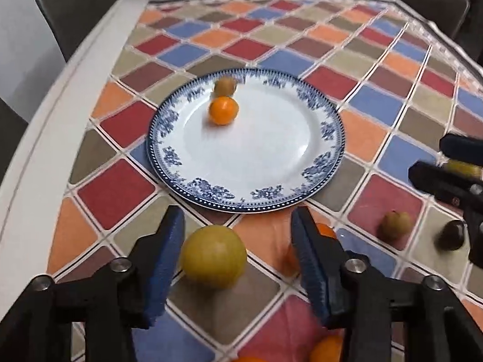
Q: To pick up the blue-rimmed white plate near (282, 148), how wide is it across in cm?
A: The blue-rimmed white plate near (282, 148): about 21.5 centimeters.
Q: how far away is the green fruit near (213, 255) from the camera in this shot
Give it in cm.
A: I'd estimate 18.0 centimeters.
